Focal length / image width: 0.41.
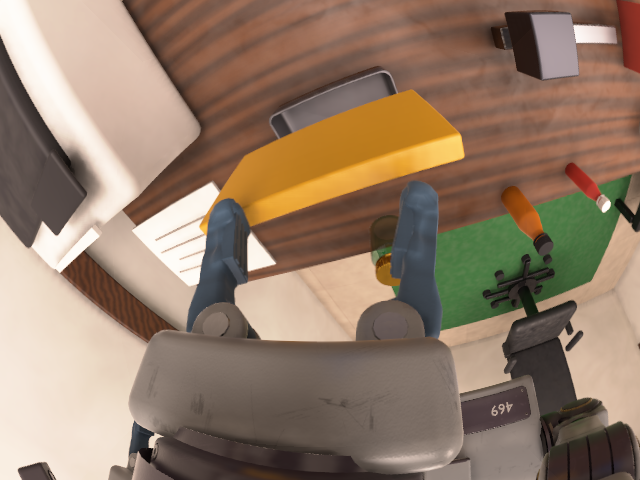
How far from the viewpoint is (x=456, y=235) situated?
1.38 meters

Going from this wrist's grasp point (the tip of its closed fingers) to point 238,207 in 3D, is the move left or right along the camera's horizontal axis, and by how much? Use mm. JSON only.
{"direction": "left", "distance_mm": 38}

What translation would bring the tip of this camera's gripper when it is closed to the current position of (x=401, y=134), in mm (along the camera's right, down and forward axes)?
(41, -37, -2)

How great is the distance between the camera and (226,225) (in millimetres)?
110

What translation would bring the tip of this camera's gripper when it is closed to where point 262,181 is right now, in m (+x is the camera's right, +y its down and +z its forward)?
(-0.035, -0.020, 0.032)

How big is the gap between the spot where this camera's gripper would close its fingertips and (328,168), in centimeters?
2.0

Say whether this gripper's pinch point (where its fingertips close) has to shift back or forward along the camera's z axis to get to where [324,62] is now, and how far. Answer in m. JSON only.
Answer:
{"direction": "forward", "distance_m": 0.149}

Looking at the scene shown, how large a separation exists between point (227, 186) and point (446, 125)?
5.80 inches

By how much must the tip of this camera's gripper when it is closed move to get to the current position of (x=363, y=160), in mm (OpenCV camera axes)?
(20, -21, -5)

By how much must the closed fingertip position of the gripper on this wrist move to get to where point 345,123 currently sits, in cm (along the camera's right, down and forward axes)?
(1.7, -6.3, 4.4)

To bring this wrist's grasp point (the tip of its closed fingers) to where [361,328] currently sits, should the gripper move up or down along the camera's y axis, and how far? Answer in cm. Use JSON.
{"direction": "down", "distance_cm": 3.8}

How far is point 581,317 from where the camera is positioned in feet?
5.83

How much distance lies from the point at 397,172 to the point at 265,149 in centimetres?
12.7

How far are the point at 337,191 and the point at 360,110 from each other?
88 mm

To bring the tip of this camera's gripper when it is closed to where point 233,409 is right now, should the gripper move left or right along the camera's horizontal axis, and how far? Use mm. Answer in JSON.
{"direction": "left", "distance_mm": 16}

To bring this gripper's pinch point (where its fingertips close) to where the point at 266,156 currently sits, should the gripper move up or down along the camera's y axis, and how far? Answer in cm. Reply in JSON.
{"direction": "up", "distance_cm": 4.7}

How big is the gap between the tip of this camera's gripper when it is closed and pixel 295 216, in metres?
0.33

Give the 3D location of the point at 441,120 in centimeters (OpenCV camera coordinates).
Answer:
(6.2, -6.1, 11.5)

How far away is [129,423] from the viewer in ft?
1.58

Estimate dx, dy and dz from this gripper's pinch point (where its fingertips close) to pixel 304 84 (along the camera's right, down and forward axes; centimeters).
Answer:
(-2.0, -18.0, 17.0)
